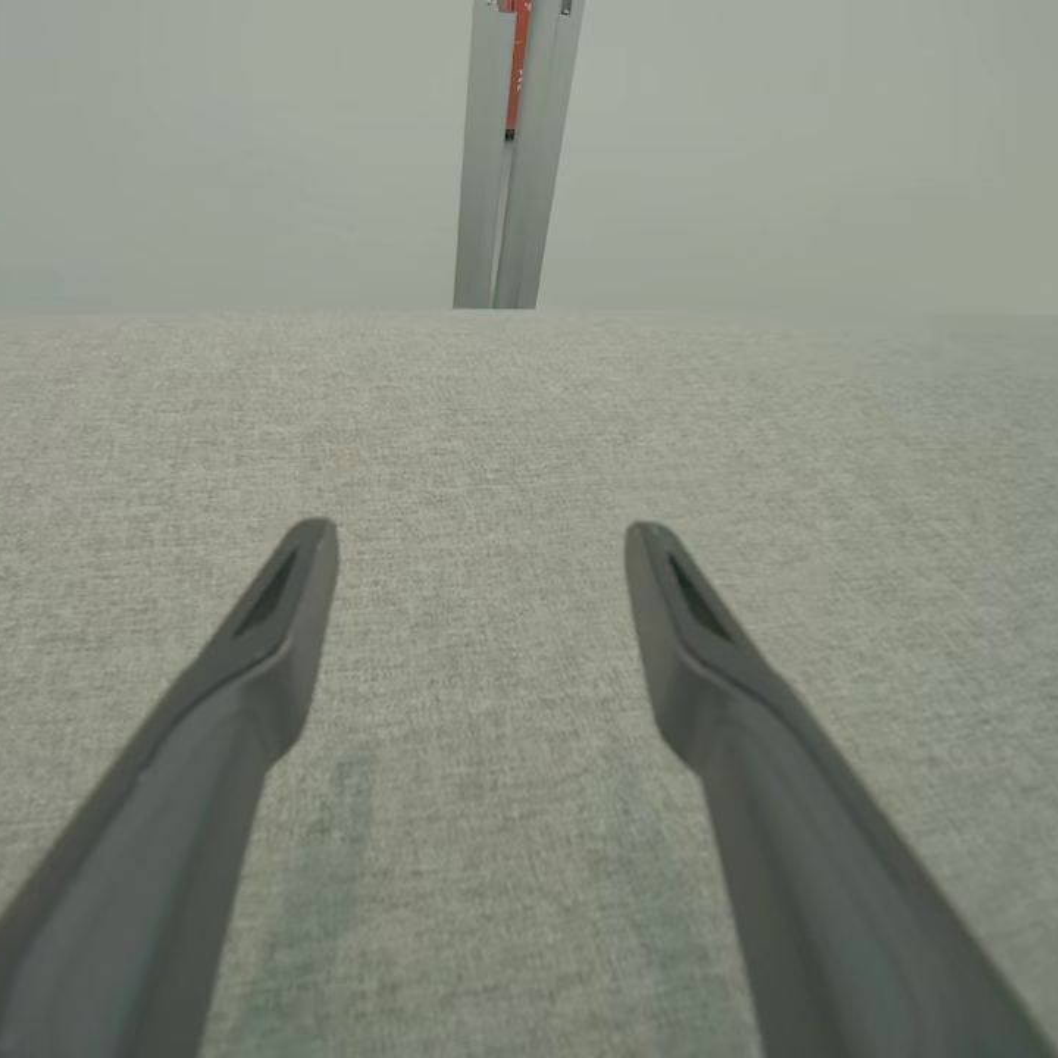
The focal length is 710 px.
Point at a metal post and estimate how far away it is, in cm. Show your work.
Pixel: (531, 149)
Opposite edges: (462, 149), (558, 157)
Size in the image = sqrt((558 - 462)^2 + (157 - 149)^2) = 96 px
True size: about 7.6 cm
Distance = focal length * true size / size in the image = 710 * 7.6 / 96 = 56.2 cm
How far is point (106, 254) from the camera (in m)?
0.55
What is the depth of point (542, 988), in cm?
10.3
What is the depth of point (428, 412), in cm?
22.7
